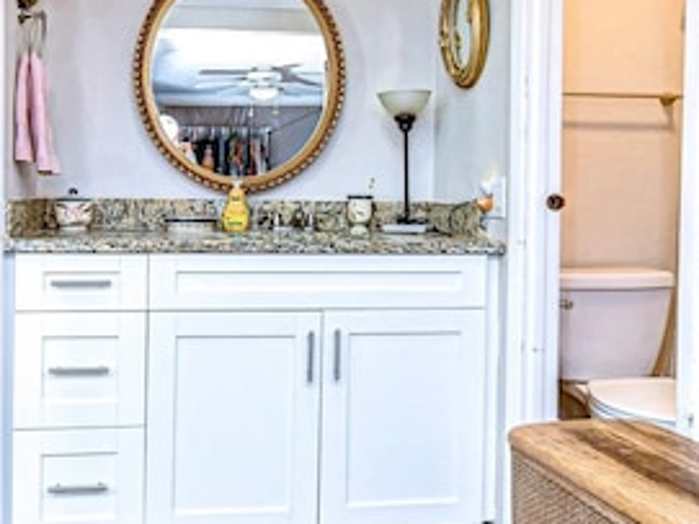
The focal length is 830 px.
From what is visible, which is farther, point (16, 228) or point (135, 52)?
point (135, 52)

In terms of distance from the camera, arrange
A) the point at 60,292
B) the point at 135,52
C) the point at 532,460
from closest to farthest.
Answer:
the point at 532,460
the point at 60,292
the point at 135,52

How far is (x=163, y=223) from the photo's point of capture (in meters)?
2.97

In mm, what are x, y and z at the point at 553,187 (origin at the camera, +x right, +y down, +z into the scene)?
(563, -214, 2319)

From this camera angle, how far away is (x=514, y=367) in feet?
7.99

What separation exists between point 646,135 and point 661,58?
0.30m

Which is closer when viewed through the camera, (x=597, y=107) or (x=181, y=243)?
(x=181, y=243)

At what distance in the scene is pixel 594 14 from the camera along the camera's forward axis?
3.16 m

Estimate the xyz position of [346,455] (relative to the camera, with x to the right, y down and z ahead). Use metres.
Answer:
(-0.01, 0.56, 2.52)

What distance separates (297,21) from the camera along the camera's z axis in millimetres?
3023

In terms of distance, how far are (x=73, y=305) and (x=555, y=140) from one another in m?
1.42

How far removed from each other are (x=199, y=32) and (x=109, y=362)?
4.20 feet

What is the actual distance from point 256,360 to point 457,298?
2.07 ft

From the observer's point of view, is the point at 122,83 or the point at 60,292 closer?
the point at 60,292

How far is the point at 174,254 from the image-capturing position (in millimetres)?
2369

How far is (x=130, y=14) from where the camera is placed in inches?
115

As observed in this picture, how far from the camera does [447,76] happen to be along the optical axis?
295 centimetres

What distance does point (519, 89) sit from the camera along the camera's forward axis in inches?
90.8

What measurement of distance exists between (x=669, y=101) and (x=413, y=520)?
72.6 inches

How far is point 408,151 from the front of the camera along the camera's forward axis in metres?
3.16

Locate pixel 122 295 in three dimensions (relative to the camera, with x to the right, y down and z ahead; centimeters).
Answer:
(-64, 9, 236)

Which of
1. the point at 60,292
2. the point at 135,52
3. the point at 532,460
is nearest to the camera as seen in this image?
the point at 532,460

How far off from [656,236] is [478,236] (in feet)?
3.31
